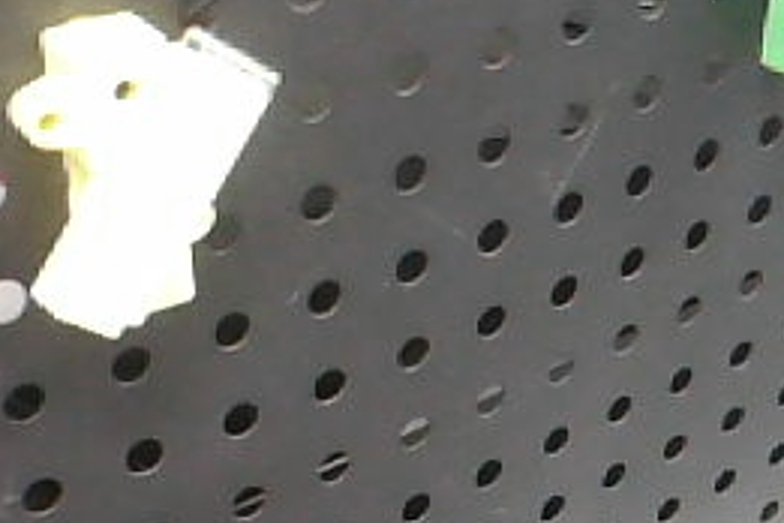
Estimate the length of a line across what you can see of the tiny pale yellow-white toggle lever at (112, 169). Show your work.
True size ≈ 3.7 cm
Edges: (54, 314), (165, 38)
Size in pixels = √((165 - 54)² + (314 - 38)²) = 297 px
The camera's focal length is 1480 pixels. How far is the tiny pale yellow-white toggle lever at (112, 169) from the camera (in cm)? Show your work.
Distance from the camera = focal length · true size / size in pixels = 1480 · 3.7 / 297 = 18.4 cm
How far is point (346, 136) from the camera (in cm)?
21.4
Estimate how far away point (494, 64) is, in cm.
22.5
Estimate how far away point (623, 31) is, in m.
0.236
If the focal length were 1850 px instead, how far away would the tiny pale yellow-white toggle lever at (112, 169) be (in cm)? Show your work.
Distance from the camera = focal length · true size / size in pixels = 1850 · 3.7 / 297 = 23.0 cm
